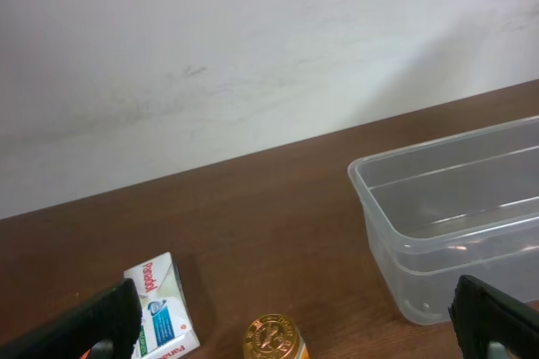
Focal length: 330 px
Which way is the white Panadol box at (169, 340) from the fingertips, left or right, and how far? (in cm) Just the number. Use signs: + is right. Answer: -10.7
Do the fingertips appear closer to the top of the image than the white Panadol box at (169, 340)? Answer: yes
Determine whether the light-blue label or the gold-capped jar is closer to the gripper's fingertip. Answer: gold-capped jar
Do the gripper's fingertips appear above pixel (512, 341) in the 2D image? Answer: yes
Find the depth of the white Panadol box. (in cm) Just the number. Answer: 26.5
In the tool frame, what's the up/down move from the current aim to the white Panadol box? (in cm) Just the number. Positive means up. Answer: -16.3
